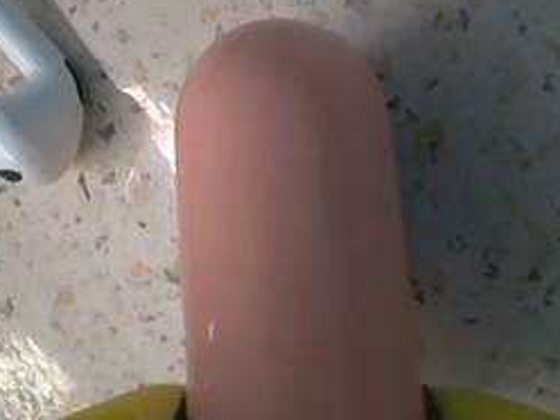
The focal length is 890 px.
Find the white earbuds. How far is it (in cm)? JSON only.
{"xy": [19, 120], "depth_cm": 12.8}
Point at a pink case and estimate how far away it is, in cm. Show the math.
Position in the image: (294, 233)
Endpoints: (186, 335), (416, 322)
Size in pixels = √((416 − 186)² + (335 − 322)²) = 230 px
True size ≈ 2.1 cm
Depth = focal length × true size ÷ size in pixels = 890 × 2.1 ÷ 230 = 8.1 cm
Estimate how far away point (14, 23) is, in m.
0.136
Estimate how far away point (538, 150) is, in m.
0.106
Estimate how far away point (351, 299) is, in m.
0.077
